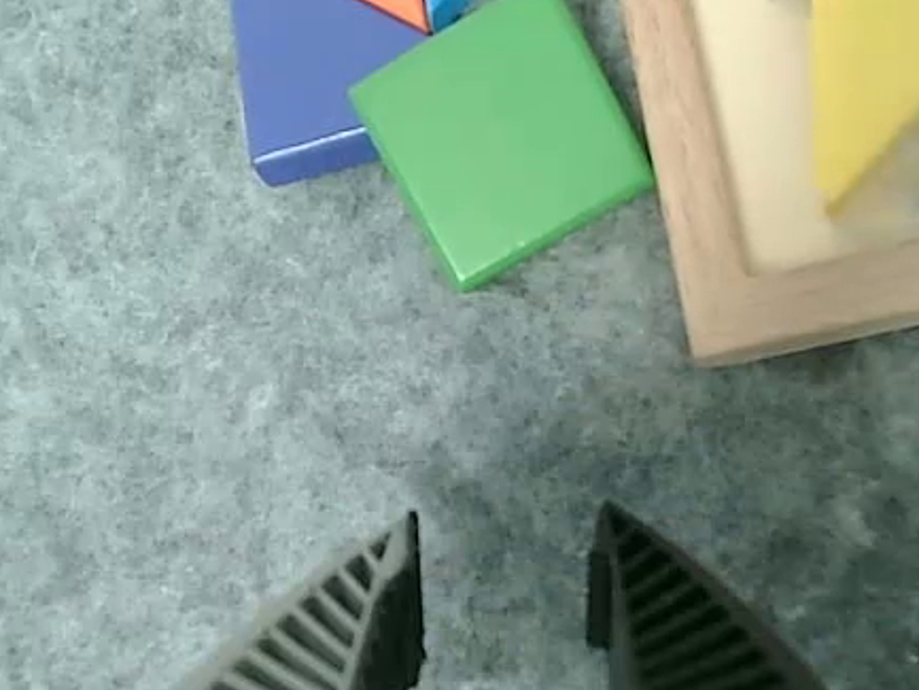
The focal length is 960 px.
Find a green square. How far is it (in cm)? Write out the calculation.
Position in the image: (497, 124)
Edge pixels: (446, 31), (562, 233)
Apparent size = sqrt((562 - 446)^2 + (233 - 31)^2) = 233 px
Real size: about 3.5 cm
Depth = focal length * real size / apparent size = 960 * 3.5 / 233 = 14.4 cm
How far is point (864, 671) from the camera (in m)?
0.132
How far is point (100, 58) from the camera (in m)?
0.178
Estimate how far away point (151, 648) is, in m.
0.160
